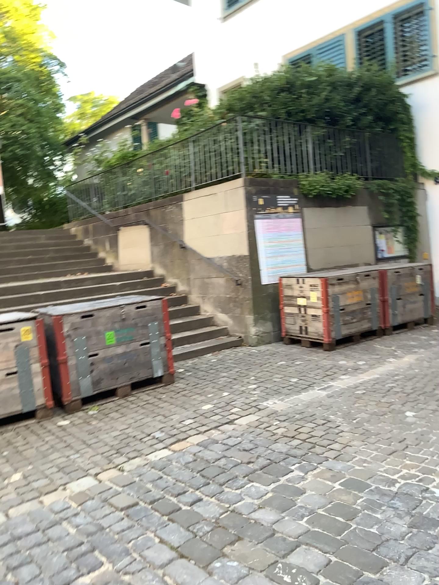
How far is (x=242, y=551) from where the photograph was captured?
86.7 inches

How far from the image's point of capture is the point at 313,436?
3.47 metres

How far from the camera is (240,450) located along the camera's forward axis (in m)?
3.38

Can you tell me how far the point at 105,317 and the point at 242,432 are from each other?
1.92 metres

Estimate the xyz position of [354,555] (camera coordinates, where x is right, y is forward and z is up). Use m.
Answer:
(0.58, 2.07, -1.14)

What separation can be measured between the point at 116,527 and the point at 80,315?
8.40ft

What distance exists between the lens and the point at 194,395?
4.82m

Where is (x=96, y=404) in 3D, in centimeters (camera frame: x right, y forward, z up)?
(-121, 480, -117)

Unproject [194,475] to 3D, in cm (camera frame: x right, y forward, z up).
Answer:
(-15, 306, -119)

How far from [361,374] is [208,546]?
302 cm

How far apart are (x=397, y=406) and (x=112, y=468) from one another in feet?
7.31

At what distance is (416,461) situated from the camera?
284cm

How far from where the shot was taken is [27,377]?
4.41 m

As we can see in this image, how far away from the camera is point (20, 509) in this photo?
9.56 feet

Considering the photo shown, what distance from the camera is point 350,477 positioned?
2762mm

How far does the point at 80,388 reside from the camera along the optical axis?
4.73 m

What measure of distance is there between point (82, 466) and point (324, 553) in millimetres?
1957
